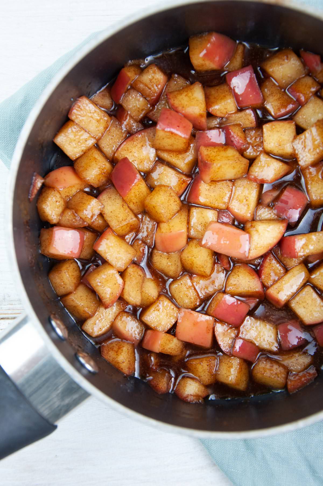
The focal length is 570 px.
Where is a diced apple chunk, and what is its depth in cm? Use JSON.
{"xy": [118, 212], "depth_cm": 28.6}
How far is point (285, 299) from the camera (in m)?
0.289
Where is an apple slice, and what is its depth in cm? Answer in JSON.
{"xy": [226, 239], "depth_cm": 28.3}
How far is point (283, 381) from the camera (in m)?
0.288
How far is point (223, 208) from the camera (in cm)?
29.2
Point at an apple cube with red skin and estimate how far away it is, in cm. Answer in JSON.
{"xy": [130, 184], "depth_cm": 28.2}
